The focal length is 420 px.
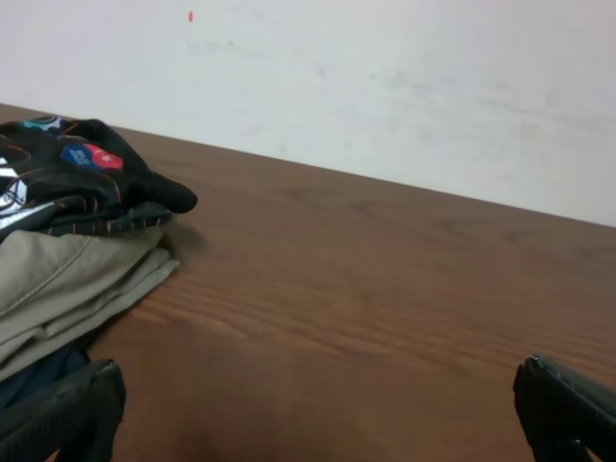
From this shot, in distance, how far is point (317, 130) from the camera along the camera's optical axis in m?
0.589

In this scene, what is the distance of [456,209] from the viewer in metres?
0.578

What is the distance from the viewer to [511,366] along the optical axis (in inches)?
13.51

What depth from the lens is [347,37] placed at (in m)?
0.524

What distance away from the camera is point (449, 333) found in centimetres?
36.6

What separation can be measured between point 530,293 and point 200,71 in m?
0.492

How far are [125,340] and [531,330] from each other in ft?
1.162

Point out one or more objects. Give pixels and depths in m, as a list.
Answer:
- khaki garment [36, 295]: 0.237 m
- black printed shirt [23, 180]: 0.263 m
- pale wall [422, 77]: 0.538 m

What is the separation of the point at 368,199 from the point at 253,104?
0.207 meters

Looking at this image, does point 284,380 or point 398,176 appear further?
point 398,176

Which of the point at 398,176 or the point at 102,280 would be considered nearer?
the point at 102,280

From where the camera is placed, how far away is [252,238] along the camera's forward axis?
434 millimetres

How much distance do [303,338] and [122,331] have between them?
0.134 metres

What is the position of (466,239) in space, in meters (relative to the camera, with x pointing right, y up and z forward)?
(0.198, -0.010, 0.514)

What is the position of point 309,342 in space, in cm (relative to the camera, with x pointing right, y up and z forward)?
(0.2, -8.8, 33.0)

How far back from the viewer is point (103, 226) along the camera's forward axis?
0.275m

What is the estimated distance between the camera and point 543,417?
0.084 metres

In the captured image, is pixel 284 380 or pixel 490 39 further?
pixel 490 39
